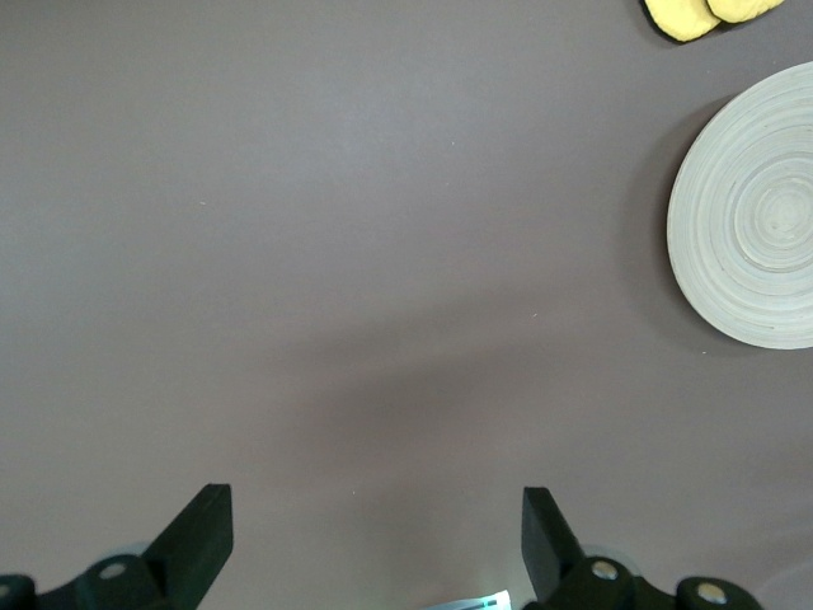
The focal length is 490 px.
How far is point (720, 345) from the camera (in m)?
0.582
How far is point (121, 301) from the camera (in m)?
0.560
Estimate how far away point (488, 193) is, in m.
0.541
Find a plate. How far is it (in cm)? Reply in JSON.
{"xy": [741, 203], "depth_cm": 53.9}
